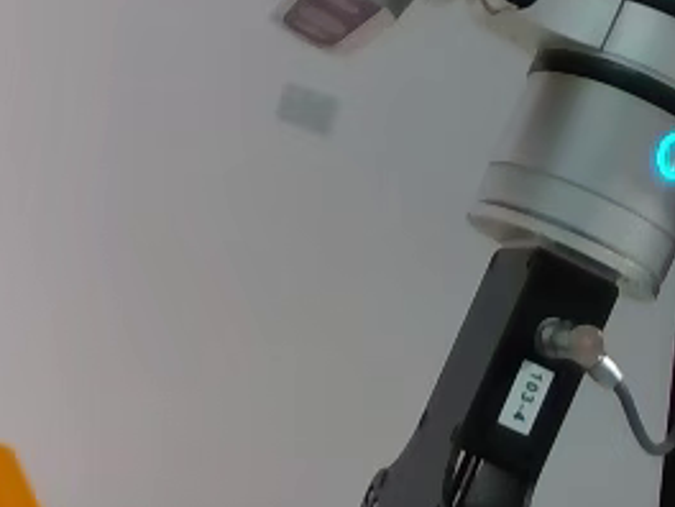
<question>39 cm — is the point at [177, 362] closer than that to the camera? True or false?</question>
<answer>false</answer>
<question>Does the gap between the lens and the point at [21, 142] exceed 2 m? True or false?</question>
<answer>false</answer>
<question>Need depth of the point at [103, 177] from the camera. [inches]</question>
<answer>Depth: 33.8 in.</answer>
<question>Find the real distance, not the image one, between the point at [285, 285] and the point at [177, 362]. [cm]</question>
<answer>Somewhere around 7.4 cm.</answer>
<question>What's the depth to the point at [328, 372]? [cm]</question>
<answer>It's about 83.9 cm away.</answer>
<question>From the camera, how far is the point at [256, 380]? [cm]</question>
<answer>The depth is 84.7 cm.</answer>
